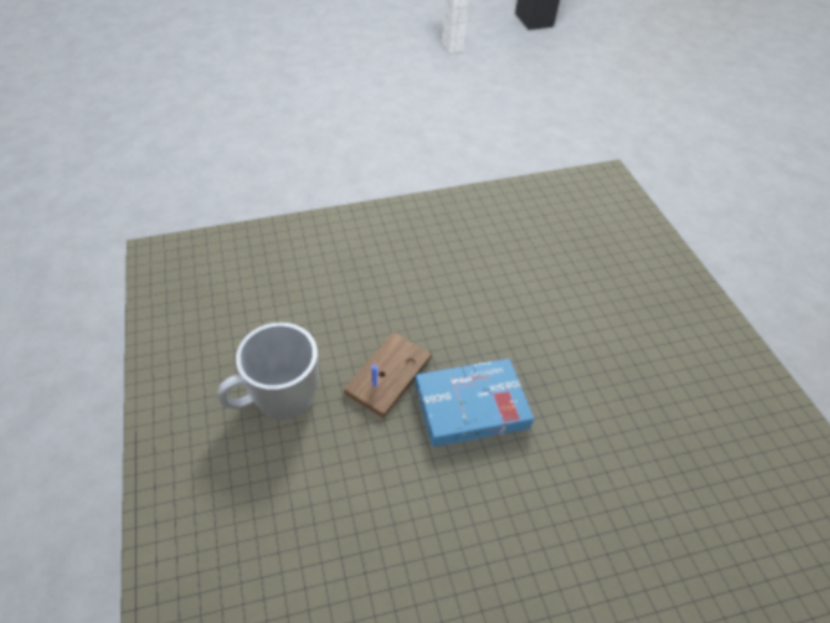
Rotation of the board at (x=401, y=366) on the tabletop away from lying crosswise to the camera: 57°
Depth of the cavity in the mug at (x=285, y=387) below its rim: 67 mm
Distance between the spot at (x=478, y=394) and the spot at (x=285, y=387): 190 mm
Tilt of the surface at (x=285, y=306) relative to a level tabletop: 0°
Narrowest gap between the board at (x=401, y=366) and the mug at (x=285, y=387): 28 mm
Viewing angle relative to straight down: 39°
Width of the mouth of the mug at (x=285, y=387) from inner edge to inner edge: 69 mm
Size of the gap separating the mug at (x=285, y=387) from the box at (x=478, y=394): 99 mm
